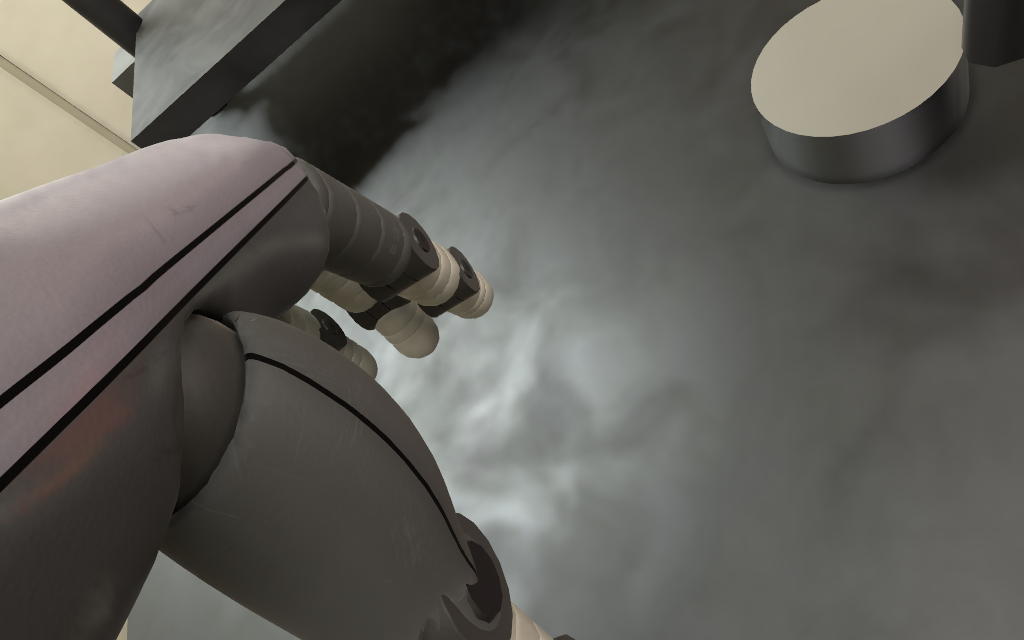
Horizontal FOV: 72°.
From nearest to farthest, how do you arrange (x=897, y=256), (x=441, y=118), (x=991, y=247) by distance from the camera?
(x=991, y=247)
(x=897, y=256)
(x=441, y=118)

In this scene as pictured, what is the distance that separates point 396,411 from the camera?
0.088m

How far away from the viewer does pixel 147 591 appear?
1.719 feet

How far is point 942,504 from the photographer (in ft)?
0.946

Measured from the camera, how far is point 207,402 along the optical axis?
2.81 inches

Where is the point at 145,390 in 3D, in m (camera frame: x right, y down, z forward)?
(-0.032, 0.006, 0.062)

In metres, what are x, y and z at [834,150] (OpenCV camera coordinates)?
(0.162, -0.085, 0.355)

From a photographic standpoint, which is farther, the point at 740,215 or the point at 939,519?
the point at 740,215

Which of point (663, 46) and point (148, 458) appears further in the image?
point (663, 46)

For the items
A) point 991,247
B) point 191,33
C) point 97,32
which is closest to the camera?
point 991,247

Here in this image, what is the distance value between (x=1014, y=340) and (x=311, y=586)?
12.82 inches

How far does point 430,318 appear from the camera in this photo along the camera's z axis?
209mm

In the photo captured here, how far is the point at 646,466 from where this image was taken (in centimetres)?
36.3

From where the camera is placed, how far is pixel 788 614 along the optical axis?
11.78 inches

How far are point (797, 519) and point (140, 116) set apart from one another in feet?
2.068

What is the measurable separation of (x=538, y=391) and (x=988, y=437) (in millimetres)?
222

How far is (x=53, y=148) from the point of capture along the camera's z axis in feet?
6.011

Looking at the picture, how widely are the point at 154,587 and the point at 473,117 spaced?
436mm

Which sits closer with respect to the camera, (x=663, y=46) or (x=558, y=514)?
(x=558, y=514)

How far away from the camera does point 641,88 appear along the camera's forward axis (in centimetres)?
49.1

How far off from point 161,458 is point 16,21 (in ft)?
6.625

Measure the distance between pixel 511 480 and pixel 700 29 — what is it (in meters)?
0.331

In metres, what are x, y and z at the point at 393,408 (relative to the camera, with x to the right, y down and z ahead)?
(-0.015, 0.011, 0.088)
